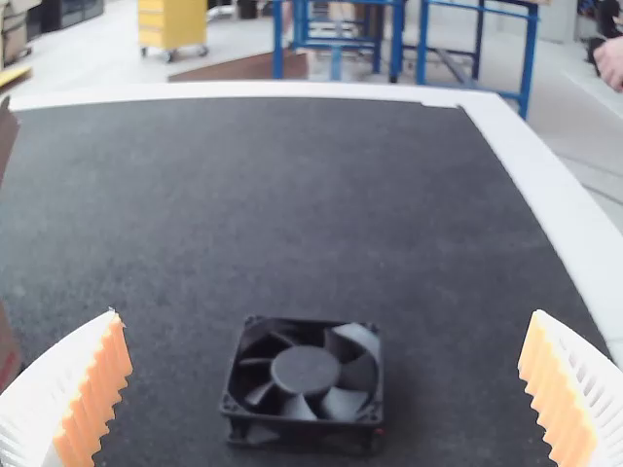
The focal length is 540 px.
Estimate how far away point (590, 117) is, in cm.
345.6
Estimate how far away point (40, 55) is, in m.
5.389
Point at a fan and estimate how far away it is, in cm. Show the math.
Position in the image: (304, 377)
Endpoints: (227, 380), (380, 384)
Size in pixels = √((380 - 227)² + (384 - 380)²) = 153 px
Actual size ≈ 9.2 cm
Depth = focal length · actual size / size in pixels = 540 · 9.2 / 153 = 32.5 cm
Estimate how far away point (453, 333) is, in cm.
40.0
